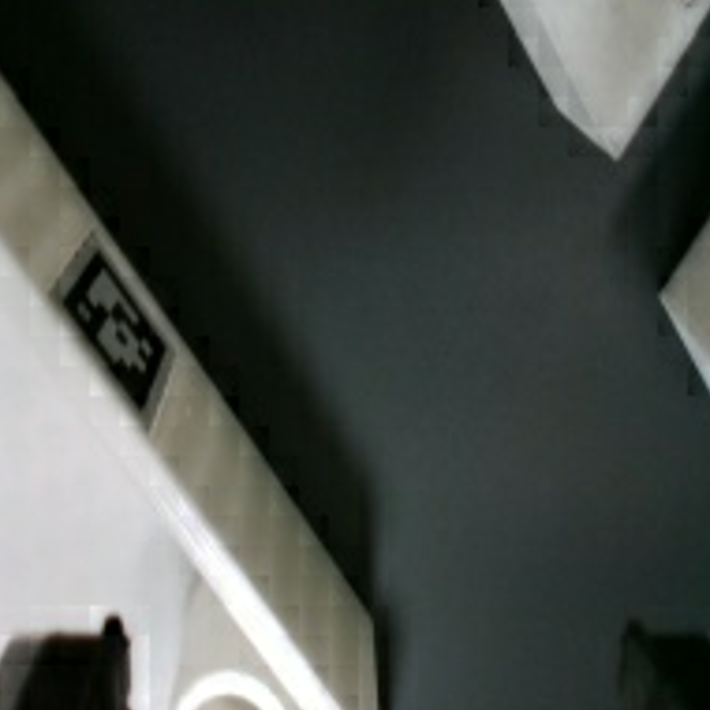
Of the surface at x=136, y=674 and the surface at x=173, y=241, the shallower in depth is the surface at x=173, y=241.
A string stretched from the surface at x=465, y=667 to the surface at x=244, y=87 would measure 0.110 metres.
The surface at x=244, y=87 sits 0.136 metres from the camera.
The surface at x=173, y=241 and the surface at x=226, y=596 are 0.051 metres apart.
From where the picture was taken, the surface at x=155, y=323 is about 0.139 metres away.
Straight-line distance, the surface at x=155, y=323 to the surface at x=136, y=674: 0.067 metres.
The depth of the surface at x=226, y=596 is 0.127 metres.
